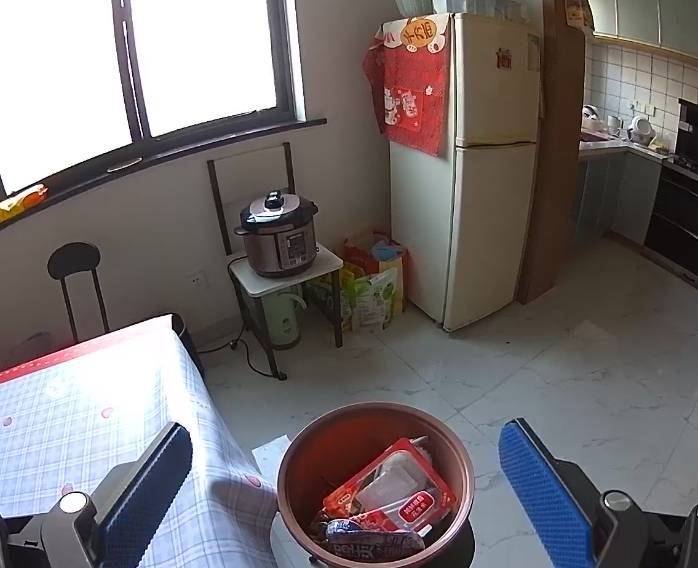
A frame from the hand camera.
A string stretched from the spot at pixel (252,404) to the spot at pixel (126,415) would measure 0.95 m.
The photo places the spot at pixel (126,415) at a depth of 0.50 m.
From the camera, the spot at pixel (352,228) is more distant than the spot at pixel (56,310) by 0.65 m.
